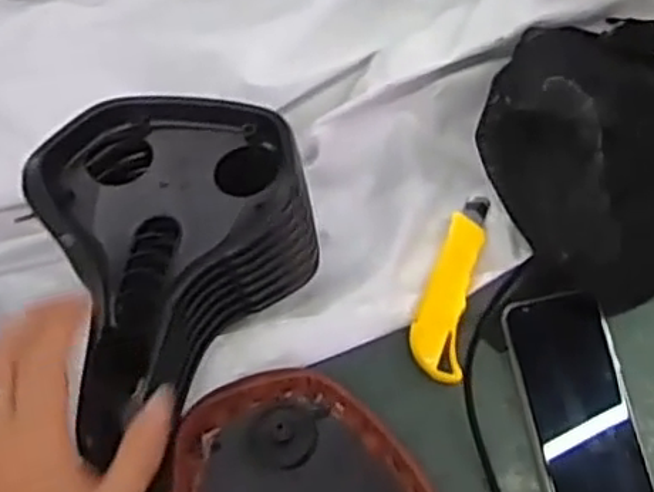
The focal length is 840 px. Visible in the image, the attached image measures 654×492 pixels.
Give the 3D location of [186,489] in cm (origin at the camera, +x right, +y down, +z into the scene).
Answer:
(-8.8, 15.5, 54.8)

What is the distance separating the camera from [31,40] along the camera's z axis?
71.2 centimetres

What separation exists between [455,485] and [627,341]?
0.169 metres

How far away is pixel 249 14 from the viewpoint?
0.708m

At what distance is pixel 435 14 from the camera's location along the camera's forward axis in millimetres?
665

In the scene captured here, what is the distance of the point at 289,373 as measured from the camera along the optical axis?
581 millimetres

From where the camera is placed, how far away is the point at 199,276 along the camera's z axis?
525 millimetres

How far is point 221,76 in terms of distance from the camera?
0.688 m

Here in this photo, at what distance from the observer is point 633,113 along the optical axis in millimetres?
581

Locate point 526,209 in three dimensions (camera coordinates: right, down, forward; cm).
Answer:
(15.2, -2.8, 62.5)

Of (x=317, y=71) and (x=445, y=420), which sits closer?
(x=445, y=420)

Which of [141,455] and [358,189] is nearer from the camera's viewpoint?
[141,455]

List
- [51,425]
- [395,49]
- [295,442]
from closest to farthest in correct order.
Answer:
[51,425]
[295,442]
[395,49]

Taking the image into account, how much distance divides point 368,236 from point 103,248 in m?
0.202

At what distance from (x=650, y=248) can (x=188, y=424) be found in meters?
0.346

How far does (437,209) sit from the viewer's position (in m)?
0.670

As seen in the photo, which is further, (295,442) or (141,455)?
(295,442)

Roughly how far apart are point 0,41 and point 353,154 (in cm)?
29.8

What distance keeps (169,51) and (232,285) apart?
10.05 inches

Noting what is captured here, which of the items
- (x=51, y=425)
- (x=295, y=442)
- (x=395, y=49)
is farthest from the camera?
(x=395, y=49)

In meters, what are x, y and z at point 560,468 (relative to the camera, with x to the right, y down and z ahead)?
(0.168, 0.160, 0.589)

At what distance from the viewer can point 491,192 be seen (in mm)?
663

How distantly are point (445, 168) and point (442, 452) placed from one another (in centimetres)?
22.9
